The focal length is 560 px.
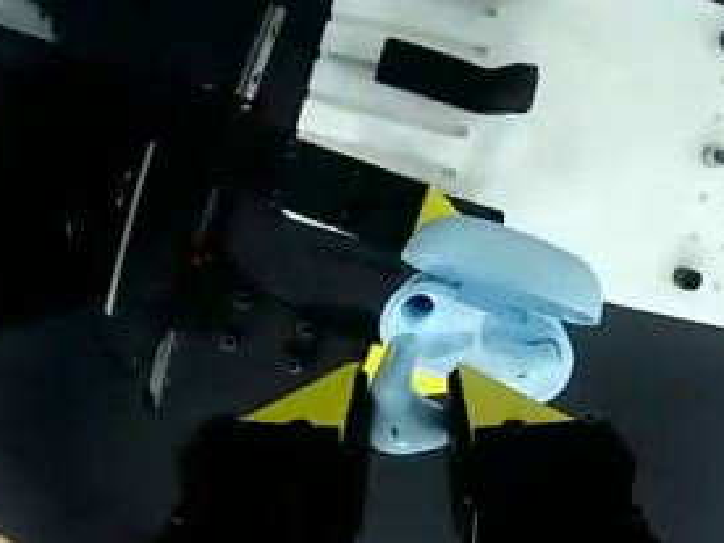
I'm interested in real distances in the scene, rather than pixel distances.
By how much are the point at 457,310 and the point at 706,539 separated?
0.26 m

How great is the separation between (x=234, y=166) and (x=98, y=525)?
0.32m

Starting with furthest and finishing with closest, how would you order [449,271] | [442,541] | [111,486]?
[111,486] > [442,541] > [449,271]

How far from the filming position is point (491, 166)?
9.69 inches

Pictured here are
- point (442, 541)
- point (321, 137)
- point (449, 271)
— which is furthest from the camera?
point (442, 541)

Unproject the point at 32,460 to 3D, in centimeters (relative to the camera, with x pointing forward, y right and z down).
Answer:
(33.5, -23.8, 14.6)

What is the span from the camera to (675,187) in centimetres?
23.1

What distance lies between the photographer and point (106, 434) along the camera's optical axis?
316mm

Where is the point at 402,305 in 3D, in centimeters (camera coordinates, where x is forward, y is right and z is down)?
(14.0, 1.0, 0.9)

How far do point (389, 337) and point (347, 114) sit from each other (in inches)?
5.75

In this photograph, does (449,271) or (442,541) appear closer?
(449,271)

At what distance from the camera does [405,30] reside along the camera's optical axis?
9.61 inches

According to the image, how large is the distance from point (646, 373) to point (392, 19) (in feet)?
0.71

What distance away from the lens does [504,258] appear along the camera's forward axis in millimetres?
123

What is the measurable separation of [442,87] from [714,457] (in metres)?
0.25

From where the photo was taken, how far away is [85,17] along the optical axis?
28.3 centimetres

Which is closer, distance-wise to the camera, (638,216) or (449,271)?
(449,271)

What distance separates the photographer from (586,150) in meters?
0.24

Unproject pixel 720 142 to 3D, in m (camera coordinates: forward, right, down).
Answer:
(0.223, 0.172, -0.057)

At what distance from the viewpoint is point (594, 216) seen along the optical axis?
24.1cm

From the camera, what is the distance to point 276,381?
0.29 m
